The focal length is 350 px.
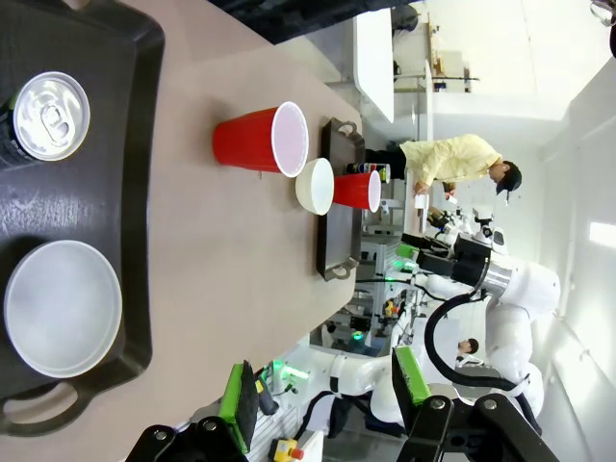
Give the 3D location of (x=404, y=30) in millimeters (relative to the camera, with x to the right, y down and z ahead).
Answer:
(1188, -2522, 3655)

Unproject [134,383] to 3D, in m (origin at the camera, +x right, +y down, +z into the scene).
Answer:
(-0.205, 0.174, 0.352)

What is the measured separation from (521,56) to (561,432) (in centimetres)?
435.7

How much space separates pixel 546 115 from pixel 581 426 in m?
3.38

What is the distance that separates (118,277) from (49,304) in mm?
87

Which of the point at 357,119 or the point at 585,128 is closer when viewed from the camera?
the point at 357,119

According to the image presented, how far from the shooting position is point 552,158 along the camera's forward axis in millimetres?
3557

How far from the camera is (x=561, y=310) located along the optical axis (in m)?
3.06

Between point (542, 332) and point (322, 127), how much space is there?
13.323ft

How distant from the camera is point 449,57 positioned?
3913 mm

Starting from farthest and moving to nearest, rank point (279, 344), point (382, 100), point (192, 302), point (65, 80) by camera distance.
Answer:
1. point (382, 100)
2. point (279, 344)
3. point (192, 302)
4. point (65, 80)

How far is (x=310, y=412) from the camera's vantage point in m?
1.06

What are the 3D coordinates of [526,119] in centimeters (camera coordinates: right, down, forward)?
(261.5, -138.9, 343.5)

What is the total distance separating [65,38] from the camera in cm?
23.1

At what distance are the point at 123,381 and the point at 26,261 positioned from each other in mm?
171

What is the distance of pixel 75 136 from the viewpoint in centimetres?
16.8

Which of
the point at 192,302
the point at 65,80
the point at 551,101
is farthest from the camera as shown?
the point at 551,101

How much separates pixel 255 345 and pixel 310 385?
46.7 cm

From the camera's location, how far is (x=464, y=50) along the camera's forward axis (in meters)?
3.81

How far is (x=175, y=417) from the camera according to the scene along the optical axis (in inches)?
16.31

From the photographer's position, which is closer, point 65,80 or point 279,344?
point 65,80

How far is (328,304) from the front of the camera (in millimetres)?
923

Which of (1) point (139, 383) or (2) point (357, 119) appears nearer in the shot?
(1) point (139, 383)
